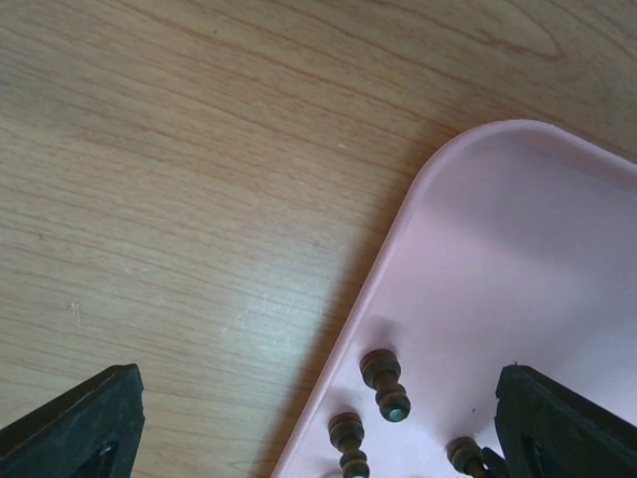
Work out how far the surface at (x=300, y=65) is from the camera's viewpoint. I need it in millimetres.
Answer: 129 mm
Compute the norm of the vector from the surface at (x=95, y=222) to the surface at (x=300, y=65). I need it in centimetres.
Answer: 8.5 cm
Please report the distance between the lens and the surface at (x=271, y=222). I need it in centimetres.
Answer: 14.8 cm
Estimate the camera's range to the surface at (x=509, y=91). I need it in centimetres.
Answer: 14.0 cm
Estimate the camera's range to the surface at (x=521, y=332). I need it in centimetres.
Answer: 17.7 cm
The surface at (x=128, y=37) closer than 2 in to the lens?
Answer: No
